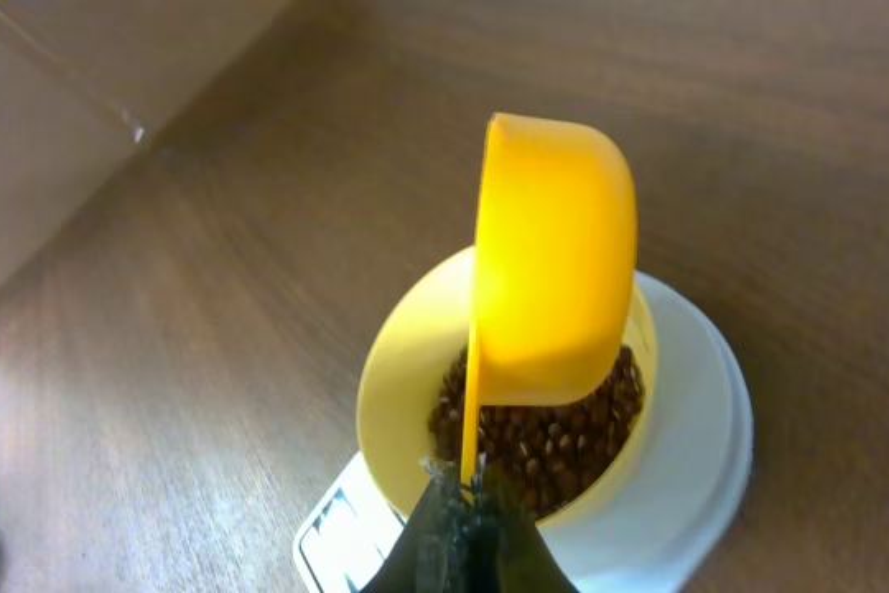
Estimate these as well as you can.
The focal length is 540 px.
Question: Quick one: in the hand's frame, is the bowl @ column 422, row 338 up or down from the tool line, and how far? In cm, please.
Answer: 4.6 centimetres down

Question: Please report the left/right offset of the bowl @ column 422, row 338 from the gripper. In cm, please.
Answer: 2.6 centimetres to the left

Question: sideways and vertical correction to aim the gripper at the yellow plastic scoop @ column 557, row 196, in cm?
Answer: 1.7 centimetres to the right; 4.3 centimetres up

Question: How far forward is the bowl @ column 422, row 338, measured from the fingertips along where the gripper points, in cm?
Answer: about 13.8 centimetres

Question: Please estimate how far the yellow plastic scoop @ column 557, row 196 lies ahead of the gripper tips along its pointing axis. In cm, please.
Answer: about 4.0 centimetres

